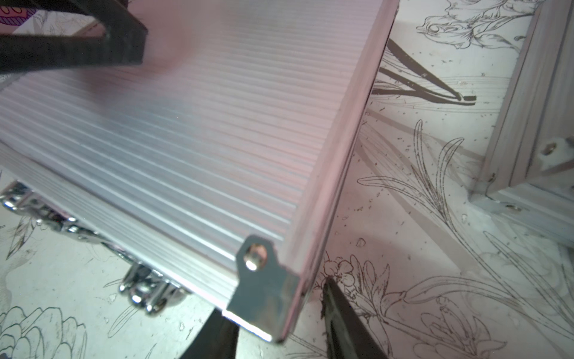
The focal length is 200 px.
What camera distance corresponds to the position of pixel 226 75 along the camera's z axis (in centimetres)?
9.9

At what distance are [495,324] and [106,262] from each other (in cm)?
27.5

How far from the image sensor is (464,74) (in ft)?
0.57

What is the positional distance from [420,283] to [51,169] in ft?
0.67

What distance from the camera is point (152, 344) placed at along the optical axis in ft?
0.46

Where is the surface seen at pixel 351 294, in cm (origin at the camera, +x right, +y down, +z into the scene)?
(4.5, 7.2, 13.1)

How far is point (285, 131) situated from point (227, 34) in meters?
0.07

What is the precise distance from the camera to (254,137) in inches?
3.24

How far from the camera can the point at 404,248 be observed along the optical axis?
0.14 metres

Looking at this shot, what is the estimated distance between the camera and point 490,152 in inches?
5.62

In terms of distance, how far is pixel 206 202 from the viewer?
7.3 centimetres

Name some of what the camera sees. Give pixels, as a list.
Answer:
- handle [145, 289]

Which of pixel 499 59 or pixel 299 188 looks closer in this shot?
pixel 299 188

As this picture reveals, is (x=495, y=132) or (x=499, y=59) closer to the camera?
(x=495, y=132)

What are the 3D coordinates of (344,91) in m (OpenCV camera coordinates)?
(0.027, -0.034, 0.087)

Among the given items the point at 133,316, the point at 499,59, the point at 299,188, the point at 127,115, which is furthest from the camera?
the point at 499,59

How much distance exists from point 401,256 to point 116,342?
0.683ft

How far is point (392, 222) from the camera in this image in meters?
0.14
